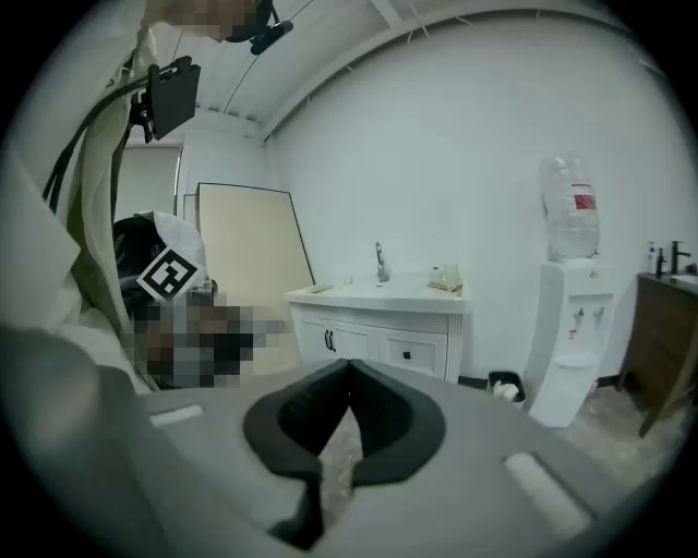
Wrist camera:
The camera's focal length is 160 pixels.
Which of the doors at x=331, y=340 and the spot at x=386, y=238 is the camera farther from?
spot at x=386, y=238

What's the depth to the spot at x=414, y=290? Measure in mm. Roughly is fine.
746

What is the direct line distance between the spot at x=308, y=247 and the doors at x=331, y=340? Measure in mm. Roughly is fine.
966

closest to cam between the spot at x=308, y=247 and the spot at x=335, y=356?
spot at x=335, y=356

